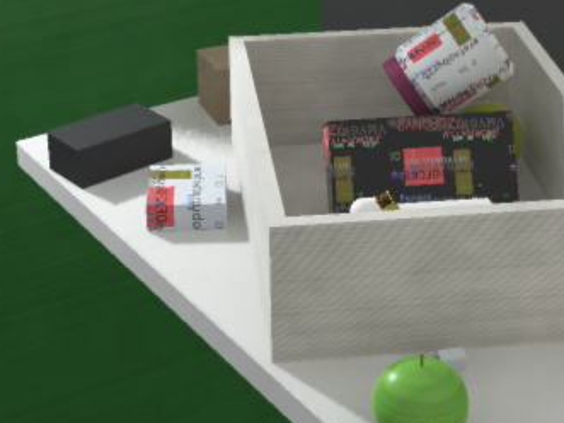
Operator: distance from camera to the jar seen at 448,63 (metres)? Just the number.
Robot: 1.28
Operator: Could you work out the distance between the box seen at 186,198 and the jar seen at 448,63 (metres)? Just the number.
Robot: 0.27
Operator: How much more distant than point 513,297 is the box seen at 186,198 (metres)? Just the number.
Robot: 0.19
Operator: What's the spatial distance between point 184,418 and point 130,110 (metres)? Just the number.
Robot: 0.73
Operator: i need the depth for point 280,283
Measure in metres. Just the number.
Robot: 1.07
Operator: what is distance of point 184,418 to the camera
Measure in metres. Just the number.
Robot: 2.05
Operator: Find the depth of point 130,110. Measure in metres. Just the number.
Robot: 1.44
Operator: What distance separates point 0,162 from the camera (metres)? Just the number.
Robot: 1.72
